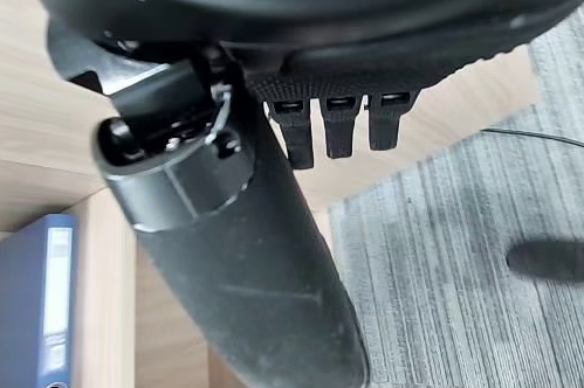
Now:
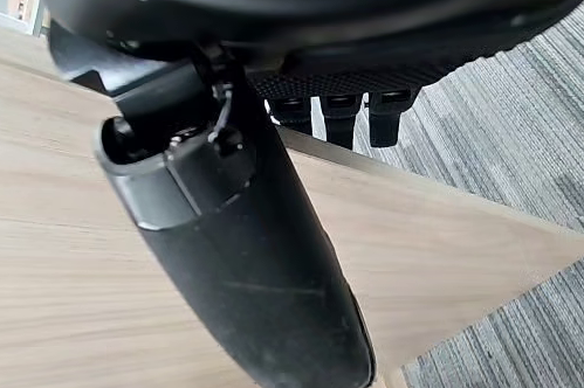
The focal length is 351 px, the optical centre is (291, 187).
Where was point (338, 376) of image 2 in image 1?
on the gripper
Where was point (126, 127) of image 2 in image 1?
on the gripper
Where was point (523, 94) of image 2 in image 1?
out of view
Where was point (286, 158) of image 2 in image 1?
on the gripper
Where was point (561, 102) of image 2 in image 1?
hidden
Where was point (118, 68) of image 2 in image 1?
on the gripper
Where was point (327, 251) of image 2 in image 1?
on the gripper
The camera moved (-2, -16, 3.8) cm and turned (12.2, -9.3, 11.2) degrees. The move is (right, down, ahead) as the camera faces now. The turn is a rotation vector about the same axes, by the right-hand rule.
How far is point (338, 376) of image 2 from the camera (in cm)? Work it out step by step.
In image 1: it moves with the camera, so can't triangulate
Depth by eye: about 7.3 cm
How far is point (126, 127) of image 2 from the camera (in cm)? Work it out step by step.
In image 1: it moves with the camera, so can't triangulate
Depth by eye: about 5.8 cm
